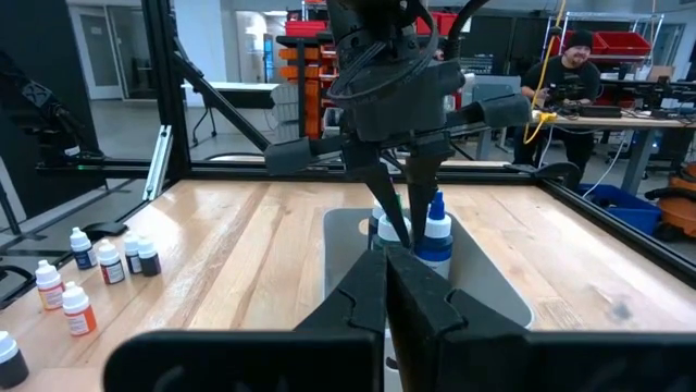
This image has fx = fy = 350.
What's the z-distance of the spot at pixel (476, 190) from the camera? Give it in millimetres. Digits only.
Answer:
682
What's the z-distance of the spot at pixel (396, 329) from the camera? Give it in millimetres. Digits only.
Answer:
86
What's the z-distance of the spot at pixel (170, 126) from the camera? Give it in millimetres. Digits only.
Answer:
657
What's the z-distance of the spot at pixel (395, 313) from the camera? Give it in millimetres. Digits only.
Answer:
86
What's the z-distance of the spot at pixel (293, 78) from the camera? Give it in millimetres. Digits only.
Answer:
2510
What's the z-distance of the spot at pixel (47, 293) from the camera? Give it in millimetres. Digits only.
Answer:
330
